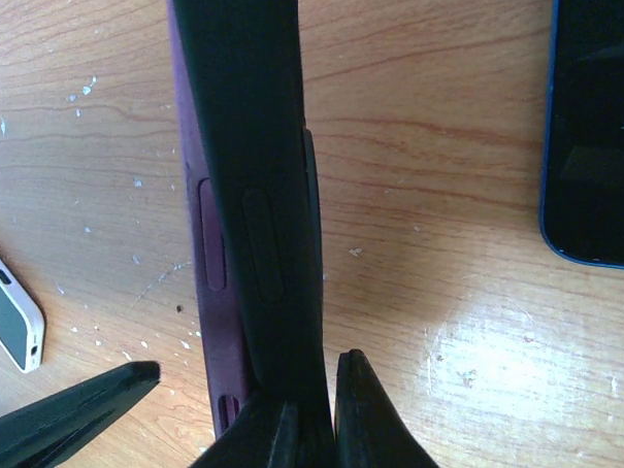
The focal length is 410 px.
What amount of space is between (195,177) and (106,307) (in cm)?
23.7

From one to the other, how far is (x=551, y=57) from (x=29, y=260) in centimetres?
35.5

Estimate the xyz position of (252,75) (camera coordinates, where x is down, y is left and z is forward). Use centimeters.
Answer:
(-1.8, 0.7, 4.5)

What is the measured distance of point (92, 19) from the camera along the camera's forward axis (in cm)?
20.0

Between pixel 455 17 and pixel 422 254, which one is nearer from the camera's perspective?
pixel 455 17

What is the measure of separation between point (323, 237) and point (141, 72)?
0.120m

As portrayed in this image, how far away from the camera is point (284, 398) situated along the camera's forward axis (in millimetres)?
70

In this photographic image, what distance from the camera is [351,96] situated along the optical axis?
0.136 m

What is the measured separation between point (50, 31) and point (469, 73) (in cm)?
23.0

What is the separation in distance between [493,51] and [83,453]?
41.8cm

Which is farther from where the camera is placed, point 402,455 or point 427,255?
point 427,255

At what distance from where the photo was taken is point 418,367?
5.79 inches

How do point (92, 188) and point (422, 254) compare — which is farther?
point (92, 188)

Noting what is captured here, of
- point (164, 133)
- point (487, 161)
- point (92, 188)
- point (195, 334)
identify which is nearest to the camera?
point (487, 161)

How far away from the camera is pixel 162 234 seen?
0.211 m

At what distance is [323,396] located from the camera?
0.069 meters

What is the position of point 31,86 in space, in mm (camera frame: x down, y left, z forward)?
(-92, 174, 247)

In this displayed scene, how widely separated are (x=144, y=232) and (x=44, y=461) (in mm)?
121

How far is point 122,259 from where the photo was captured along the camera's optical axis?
237mm

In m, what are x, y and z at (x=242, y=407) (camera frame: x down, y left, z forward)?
(0.031, 0.012, 0.072)

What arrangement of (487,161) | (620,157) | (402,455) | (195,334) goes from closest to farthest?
1. (402,455)
2. (620,157)
3. (487,161)
4. (195,334)

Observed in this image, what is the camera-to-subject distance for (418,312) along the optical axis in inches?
5.58

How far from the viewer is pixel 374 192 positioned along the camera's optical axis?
14.0 cm
